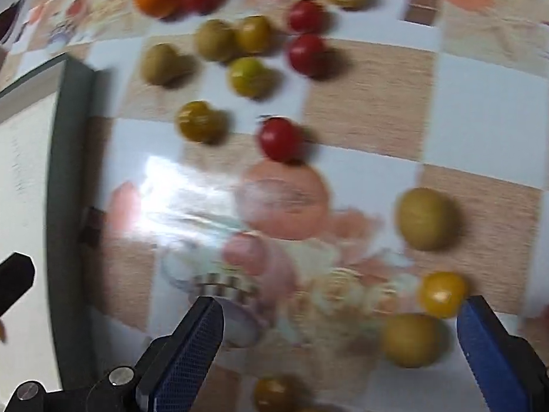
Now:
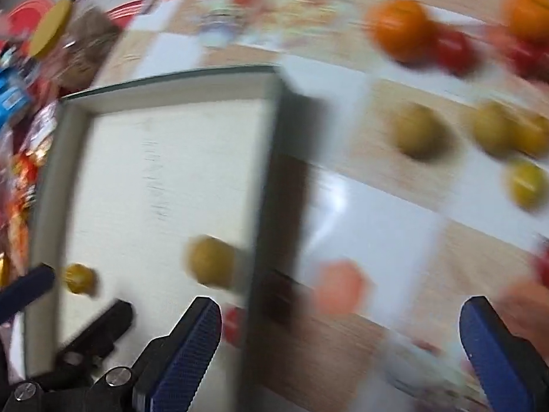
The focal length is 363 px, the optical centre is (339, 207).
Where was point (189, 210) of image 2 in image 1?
[38, 178]
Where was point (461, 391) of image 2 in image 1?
[226, 282]
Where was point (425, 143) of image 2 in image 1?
[168, 72]
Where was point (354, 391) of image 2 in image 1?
[146, 295]
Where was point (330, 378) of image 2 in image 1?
[129, 287]
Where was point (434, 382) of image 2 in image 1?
[202, 276]
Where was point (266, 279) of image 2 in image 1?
[83, 214]
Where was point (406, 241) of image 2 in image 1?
[164, 154]
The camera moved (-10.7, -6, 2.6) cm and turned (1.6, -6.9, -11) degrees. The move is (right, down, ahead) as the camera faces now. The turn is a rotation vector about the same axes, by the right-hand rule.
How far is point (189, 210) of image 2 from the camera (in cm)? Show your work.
In image 1: (38, 178)
Lens distortion: too large to triangulate
Depth by eye ~ 21.3 cm
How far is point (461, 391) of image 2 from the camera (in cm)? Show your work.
In image 1: (226, 282)
Lens distortion: too large to triangulate
Depth by eye ~ 16.1 cm
